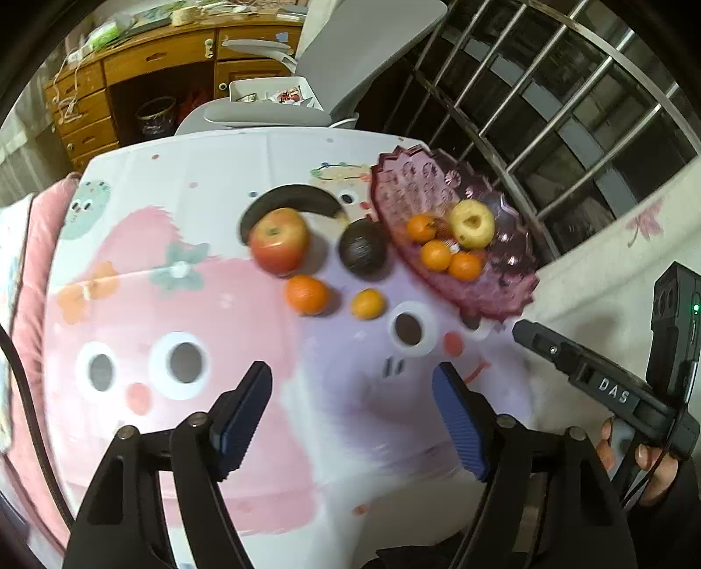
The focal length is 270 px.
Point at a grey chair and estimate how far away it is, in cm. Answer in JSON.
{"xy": [272, 108], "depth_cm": 36.7}
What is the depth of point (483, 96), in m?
0.427
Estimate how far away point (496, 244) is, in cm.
37.5
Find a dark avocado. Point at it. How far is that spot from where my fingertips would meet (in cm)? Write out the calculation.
Where the fingertips would meet: pixel (348, 367), depth ≈ 13.1 cm
Dark avocado: pixel (362, 249), depth ≈ 27.2 cm
Ahead = object depth - fingertip depth = 27.2 - 13.1 = 14.1 cm
Right of the fingertips ≈ 1.4 cm
Down from the fingertips ≈ -8.3 cm
Distance = √(ahead² + right² + down²) = √(14.1² + 1.4² + (-8.3)²) = 16.4 cm
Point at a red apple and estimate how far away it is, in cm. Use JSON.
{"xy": [280, 239], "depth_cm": 24.5}
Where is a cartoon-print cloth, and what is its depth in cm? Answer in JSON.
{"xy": [175, 393], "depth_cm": 21.1}
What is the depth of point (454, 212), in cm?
35.1
